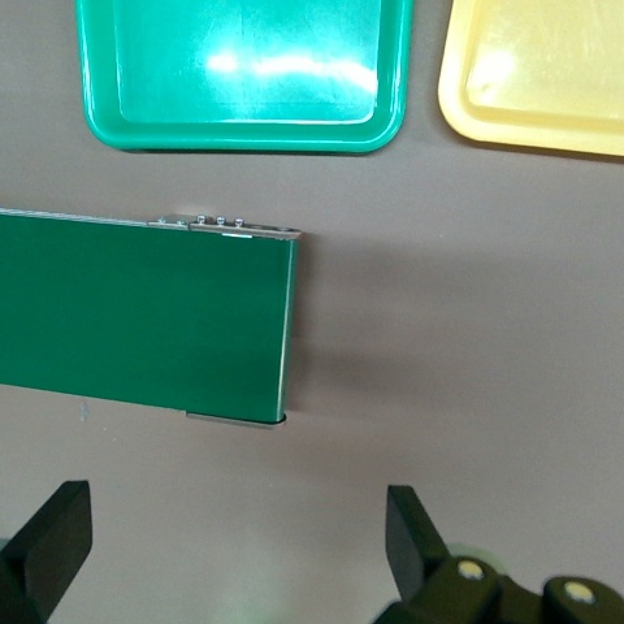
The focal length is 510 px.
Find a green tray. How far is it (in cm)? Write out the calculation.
Position in the image: (185, 74)
Endpoints: (82, 76), (406, 76)
Apparent span = 406 - 82 = 324 px
Real span ~ 25.2 cm
Depth = focal length * real span / apparent span = 510 * 25.2 / 324 = 39.7 cm
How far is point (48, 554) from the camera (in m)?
0.122
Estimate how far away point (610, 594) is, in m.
0.095
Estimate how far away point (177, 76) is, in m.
0.408
